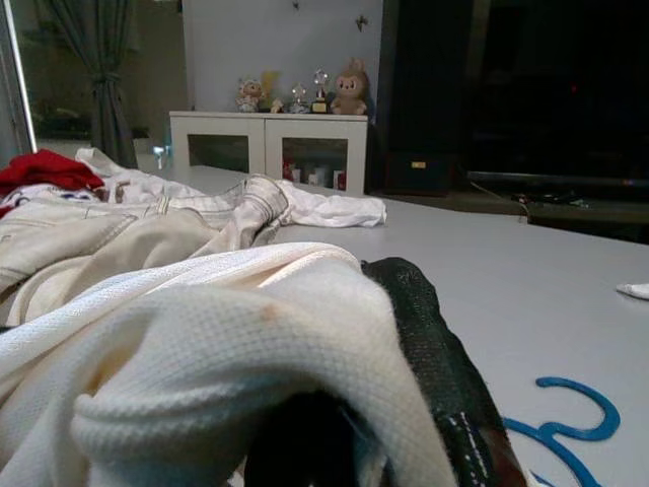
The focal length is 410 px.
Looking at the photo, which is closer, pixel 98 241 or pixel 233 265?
pixel 233 265

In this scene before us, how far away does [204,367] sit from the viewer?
63 millimetres

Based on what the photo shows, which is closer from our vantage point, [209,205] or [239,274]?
[239,274]

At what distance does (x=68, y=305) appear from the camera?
0.302 ft

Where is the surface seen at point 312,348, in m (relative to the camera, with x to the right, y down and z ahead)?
(-0.002, 0.017, 0.062)

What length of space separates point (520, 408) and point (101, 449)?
276 millimetres

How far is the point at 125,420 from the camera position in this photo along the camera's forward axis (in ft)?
0.21

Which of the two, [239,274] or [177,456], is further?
[239,274]

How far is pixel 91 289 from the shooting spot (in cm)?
9.6

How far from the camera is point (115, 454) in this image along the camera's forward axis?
6.3 cm

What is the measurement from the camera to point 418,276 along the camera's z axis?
0.273 feet

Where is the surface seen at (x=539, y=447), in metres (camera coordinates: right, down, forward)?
(0.125, 0.121, 0.237)

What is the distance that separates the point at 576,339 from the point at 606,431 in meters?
0.13

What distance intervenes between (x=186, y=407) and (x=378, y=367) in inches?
1.17

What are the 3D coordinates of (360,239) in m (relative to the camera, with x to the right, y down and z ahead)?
(0.058, 0.003, 0.654)

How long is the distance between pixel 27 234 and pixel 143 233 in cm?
11.1

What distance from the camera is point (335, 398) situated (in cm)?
6.4

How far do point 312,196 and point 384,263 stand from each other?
0.69 m

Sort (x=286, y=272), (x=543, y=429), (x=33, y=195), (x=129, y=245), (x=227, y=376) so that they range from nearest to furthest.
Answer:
(x=227, y=376) → (x=286, y=272) → (x=543, y=429) → (x=129, y=245) → (x=33, y=195)

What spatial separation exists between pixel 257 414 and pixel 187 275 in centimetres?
4.5

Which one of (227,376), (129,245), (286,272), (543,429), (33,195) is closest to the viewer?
(227,376)

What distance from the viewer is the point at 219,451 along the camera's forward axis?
6.5 centimetres

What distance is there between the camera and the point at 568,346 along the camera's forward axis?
0.35 m
